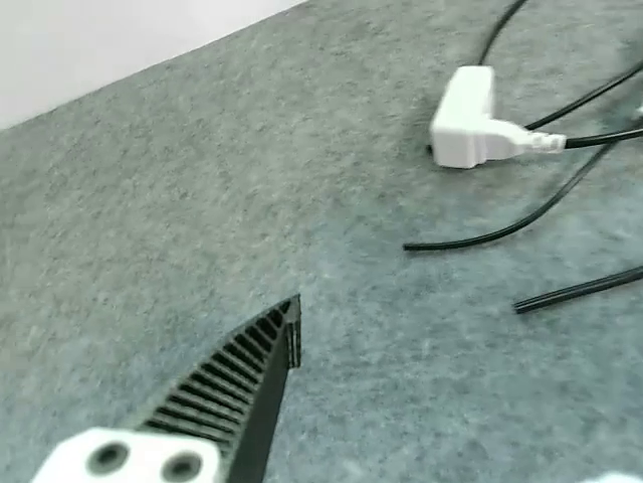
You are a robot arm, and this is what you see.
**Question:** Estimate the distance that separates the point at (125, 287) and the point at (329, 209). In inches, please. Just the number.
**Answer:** 5.4

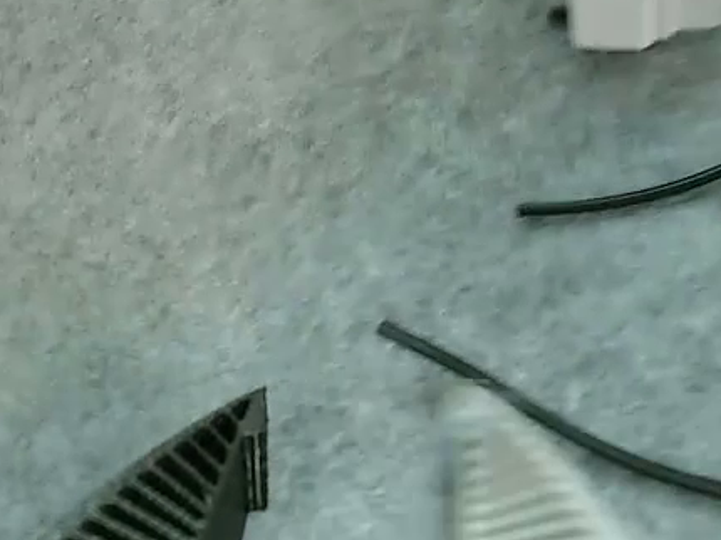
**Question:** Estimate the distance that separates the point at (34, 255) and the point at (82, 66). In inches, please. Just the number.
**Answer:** 3.0

